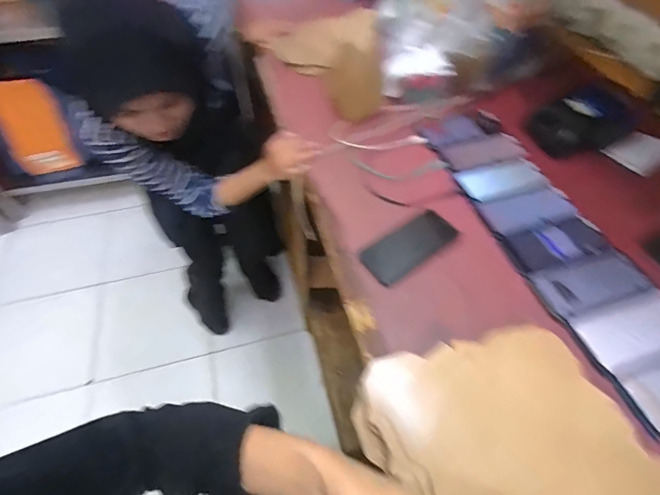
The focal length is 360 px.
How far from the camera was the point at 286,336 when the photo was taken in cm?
133.6

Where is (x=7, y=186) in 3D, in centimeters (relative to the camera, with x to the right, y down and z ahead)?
(-140.7, -26.4, 155.5)

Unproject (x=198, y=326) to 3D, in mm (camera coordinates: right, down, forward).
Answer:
(-483, 293, 1315)

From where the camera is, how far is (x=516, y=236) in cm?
58.4

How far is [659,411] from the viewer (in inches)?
16.93

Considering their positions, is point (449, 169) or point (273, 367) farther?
point (273, 367)

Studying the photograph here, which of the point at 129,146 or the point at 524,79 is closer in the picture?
the point at 129,146

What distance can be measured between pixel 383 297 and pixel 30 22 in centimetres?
145.9

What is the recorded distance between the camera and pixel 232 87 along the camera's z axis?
855 millimetres

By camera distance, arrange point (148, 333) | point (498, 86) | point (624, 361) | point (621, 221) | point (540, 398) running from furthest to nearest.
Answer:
point (148, 333), point (498, 86), point (621, 221), point (624, 361), point (540, 398)

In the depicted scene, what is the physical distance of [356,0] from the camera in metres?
1.142

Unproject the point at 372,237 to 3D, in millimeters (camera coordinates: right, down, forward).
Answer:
(70, -17, 585)

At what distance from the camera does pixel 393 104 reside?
75.7 centimetres

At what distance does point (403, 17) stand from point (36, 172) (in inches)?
63.71

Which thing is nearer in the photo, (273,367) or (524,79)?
(524,79)

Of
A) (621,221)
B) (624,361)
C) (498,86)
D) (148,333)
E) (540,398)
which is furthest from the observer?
(148,333)

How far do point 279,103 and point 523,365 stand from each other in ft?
2.617

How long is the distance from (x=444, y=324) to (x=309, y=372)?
90.6 centimetres

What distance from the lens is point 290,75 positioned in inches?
36.47

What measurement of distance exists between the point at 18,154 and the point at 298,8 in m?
1.283

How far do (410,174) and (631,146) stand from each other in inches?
17.24

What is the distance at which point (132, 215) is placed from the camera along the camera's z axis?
1662 mm

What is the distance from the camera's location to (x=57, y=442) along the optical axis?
0.288 metres
